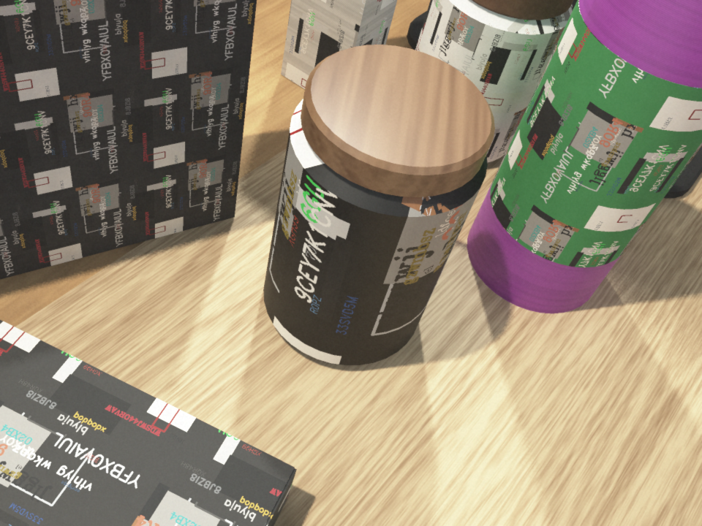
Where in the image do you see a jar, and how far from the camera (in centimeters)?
(372, 199), 26.9 centimeters

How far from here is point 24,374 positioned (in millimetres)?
289

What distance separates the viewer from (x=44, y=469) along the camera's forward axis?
268 mm

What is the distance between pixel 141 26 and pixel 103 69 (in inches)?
0.89

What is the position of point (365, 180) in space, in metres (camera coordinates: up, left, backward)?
(0.029, -0.005, -0.264)

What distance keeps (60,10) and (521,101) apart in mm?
255

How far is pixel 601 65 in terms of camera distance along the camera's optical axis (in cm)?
29.6

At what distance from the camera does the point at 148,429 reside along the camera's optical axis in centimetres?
28.5

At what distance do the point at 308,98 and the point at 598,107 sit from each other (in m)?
0.120

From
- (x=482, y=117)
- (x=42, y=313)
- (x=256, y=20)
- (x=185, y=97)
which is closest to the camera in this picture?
(x=482, y=117)

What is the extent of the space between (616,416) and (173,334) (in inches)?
8.49

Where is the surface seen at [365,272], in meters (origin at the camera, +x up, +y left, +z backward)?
(-0.004, -0.006, -0.296)

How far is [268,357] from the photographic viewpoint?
0.351m

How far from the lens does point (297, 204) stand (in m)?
0.291

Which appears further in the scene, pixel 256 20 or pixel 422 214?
pixel 256 20

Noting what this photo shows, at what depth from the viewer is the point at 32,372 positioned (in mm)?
291

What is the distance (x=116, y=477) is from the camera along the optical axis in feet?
0.891

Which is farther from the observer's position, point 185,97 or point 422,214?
point 185,97
